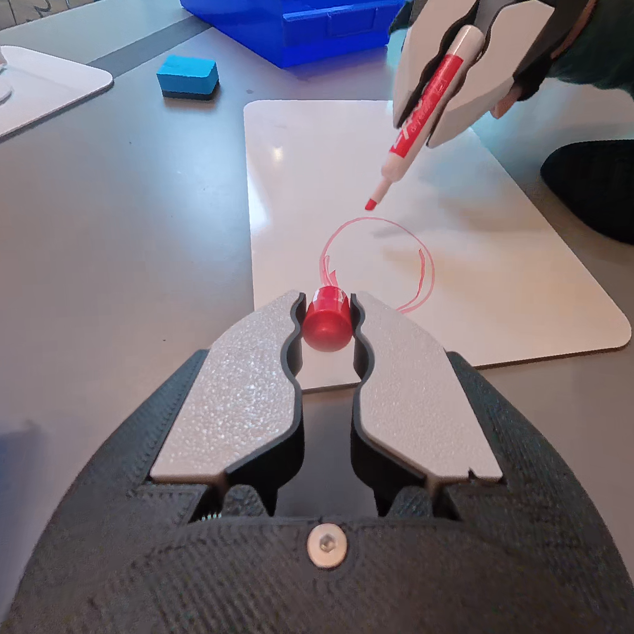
**Question:** Is the surface at (573, 406) nearer the camera than the grey tabletop located at (104, 222), or is it the reverse?
Options: the surface at (573, 406) | the grey tabletop located at (104, 222)
**Answer:** the surface at (573, 406)

**Question:** Need to know the nearer one: the surface at (207, 137) or the surface at (585, 222).
Options: the surface at (207, 137) | the surface at (585, 222)
**Answer:** the surface at (585, 222)

**Question:** For this image, determine the depth of the surface at (249, 233).
Options: 9.3 inches | 5.5 inches | 3.2 inches | 1.9 inches
**Answer:** 9.3 inches

**Question:** Compute the depth of the surface at (283, 230) in camera coordinates.
Options: 42.1 inches | 19.9 inches | 89.2 inches | 9.4 inches
**Answer:** 9.4 inches

**Question:** what is distance of the surface at (161, 146) to the camera
Options: 25.2 inches | 11.5 inches
**Answer:** 11.5 inches

